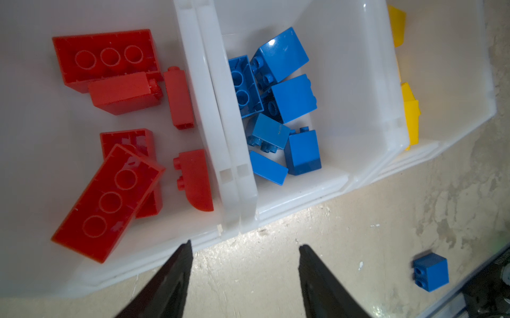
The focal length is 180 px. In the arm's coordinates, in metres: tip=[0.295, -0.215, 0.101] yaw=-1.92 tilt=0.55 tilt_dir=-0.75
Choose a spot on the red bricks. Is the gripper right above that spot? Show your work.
Red bricks: at (110, 61)
Spot straight below the gripper: (224, 212)
Error right in the picture ≈ -0.089 m
Error up in the picture ≈ 0.120 m
Picture right, in the arm's axes = (cos(yaw), sin(yaw)) = (cos(-1.92), sin(-1.92)) = (-0.342, -0.940)
Picture up, in the arm's axes = (-sin(yaw), cos(yaw)) = (0.940, -0.342)
Move = error right · picture right + error up · picture up = -0.089 · (-0.342, -0.940) + 0.120 · (0.940, -0.342) = (0.143, 0.043) m
Goal = tip + move = (0.295, -0.215) + (0.143, 0.043) = (0.438, -0.172) m
Distance to move = √(0.143² + 0.043²) = 0.149 m
Lined up (within 0.02 m)? 0.149 ≥ 0.02, so no
